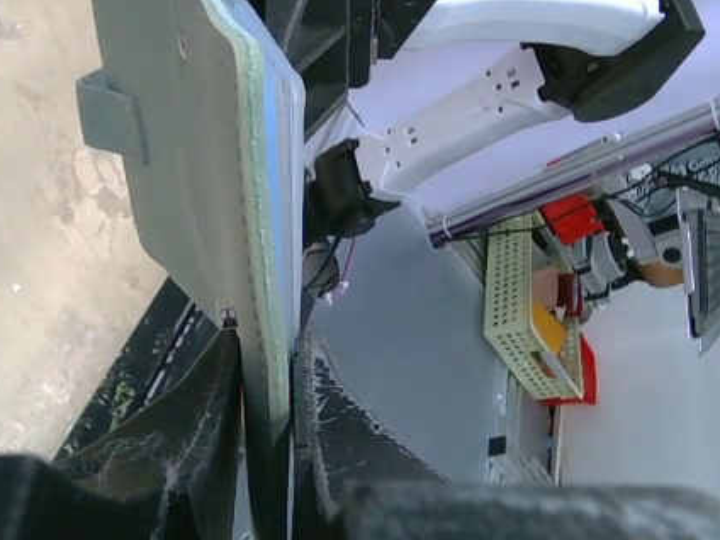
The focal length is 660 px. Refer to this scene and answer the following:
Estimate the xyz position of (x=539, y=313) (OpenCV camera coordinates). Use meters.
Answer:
(0.281, 0.067, 1.070)

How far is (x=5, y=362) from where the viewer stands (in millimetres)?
450

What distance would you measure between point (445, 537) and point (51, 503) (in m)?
0.024

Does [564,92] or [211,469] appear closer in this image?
[211,469]

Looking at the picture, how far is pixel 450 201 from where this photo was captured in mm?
1052

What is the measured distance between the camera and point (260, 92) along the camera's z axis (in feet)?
0.339

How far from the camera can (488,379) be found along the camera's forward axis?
1.053 m

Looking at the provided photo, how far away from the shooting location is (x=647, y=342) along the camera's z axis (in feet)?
10.936

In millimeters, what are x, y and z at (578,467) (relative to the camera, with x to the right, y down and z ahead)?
(976, 886, 3087)

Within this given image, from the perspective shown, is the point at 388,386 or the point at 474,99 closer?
the point at 474,99

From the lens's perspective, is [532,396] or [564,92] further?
[532,396]

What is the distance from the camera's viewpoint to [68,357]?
492mm

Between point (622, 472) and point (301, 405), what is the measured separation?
3169mm

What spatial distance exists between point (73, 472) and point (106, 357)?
1.576 ft

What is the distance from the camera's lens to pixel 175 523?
6.7cm

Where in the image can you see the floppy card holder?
[184, 145]

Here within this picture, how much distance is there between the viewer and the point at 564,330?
1147 mm

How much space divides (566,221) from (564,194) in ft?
1.014
